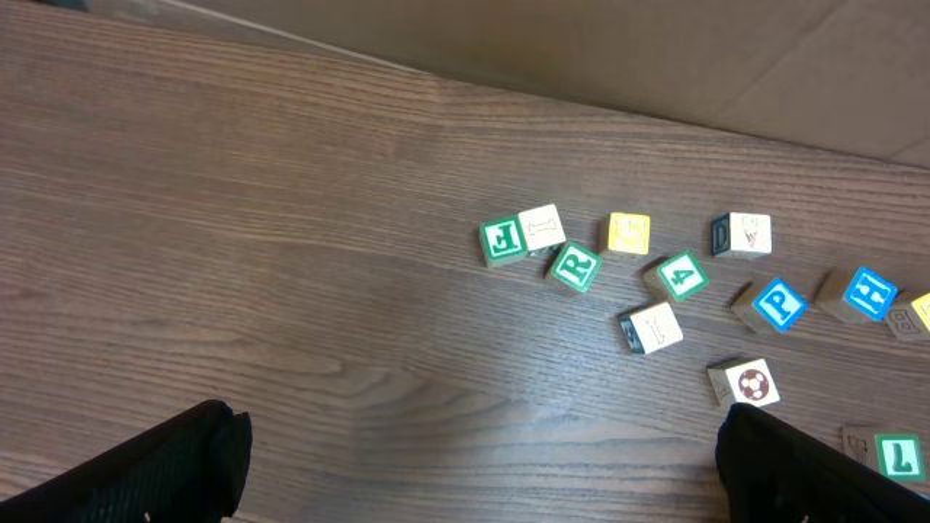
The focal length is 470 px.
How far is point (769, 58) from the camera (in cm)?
31.6
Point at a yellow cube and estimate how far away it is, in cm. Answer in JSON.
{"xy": [625, 230], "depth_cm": 35.6}
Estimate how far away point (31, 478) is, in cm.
35.5
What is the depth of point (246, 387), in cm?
36.7
